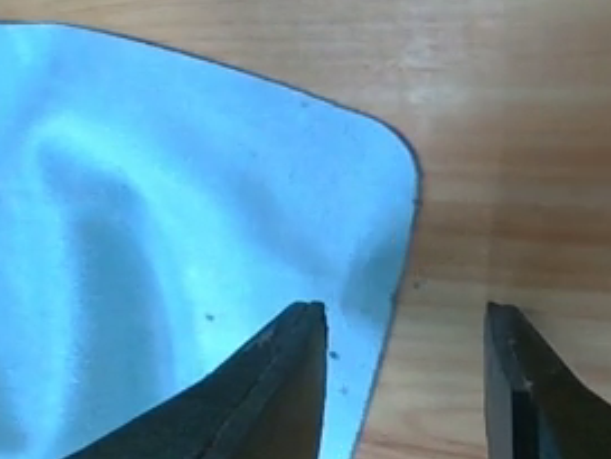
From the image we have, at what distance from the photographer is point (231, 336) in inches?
6.81

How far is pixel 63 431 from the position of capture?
0.184 metres

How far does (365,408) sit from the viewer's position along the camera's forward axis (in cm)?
16.8

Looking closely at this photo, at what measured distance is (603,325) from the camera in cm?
14.1

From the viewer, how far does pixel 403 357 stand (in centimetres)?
16.0

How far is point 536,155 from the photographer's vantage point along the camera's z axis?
0.440ft

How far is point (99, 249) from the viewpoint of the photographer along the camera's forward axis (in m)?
0.174

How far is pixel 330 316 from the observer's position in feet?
0.531

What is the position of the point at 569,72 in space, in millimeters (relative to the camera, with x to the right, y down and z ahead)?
(36, -21, 126)

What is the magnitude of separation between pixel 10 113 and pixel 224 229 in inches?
1.69

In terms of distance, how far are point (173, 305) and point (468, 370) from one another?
0.177 feet

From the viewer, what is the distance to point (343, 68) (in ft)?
0.465

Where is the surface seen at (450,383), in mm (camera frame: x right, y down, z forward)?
(25, 26, 158)

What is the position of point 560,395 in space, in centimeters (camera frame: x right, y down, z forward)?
(2.8, 1.8, 10.1)

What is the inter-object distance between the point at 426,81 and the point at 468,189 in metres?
0.017

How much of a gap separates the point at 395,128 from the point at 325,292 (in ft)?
0.106

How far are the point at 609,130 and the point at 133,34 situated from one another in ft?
0.249

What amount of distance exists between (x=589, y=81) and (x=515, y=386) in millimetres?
46
